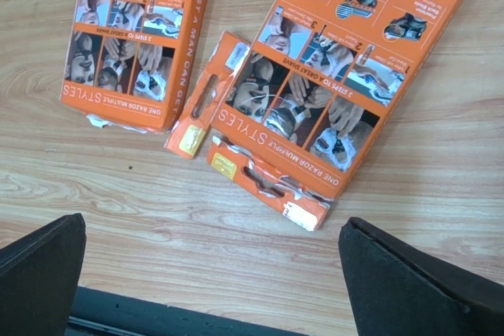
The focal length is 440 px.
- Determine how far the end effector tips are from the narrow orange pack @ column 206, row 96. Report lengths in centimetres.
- Approx. 19.5 centimetres
